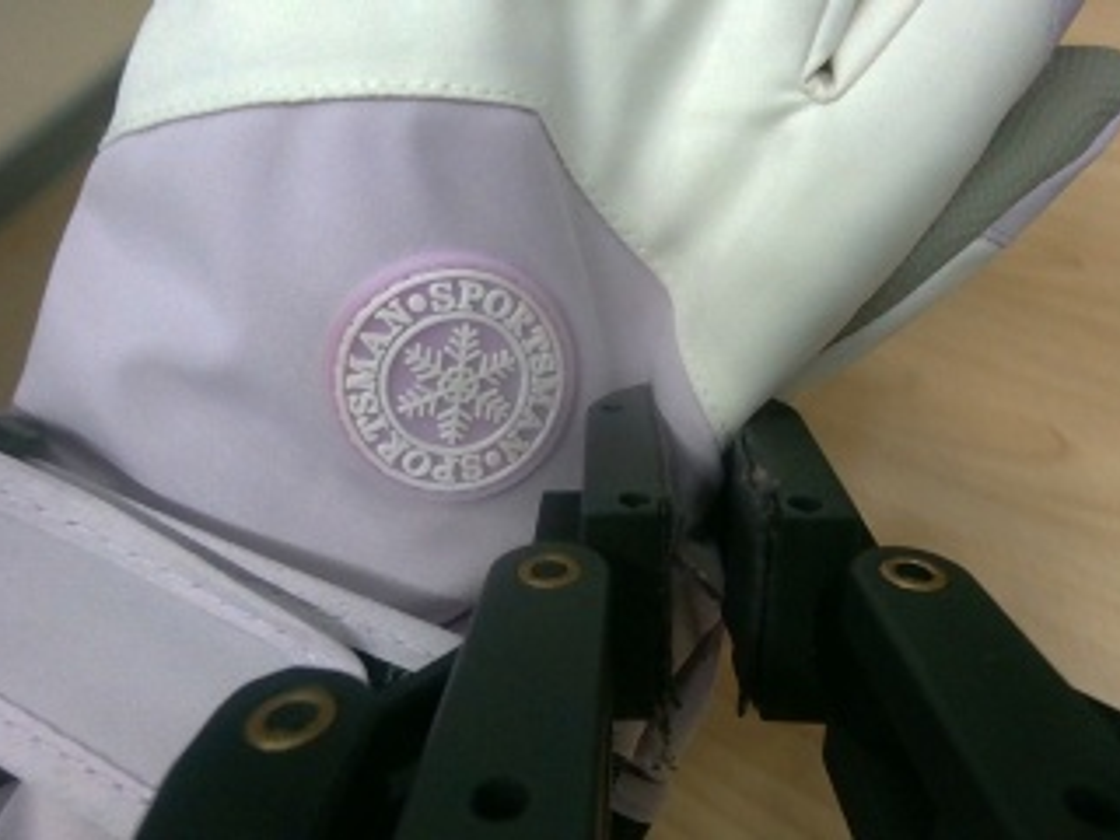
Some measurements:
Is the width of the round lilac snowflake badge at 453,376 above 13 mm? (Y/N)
Y
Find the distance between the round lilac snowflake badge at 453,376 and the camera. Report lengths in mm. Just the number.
89
